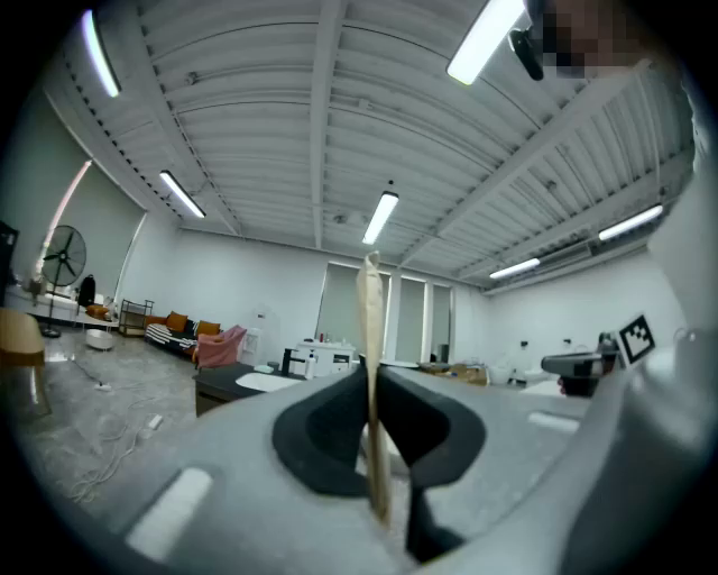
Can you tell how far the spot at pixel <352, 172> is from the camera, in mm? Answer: 1781
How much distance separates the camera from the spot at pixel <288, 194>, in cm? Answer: 220.7
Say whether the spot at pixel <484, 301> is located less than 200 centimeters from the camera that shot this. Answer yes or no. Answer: no
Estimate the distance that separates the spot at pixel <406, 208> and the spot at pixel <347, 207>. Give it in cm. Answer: 88.4
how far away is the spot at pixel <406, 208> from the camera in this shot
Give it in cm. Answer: 229.2
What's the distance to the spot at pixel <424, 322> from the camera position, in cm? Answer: 397.6
